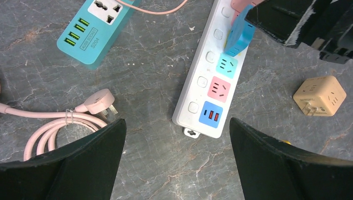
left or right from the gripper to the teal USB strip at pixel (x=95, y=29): left
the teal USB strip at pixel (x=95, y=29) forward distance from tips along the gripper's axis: 5.5 in
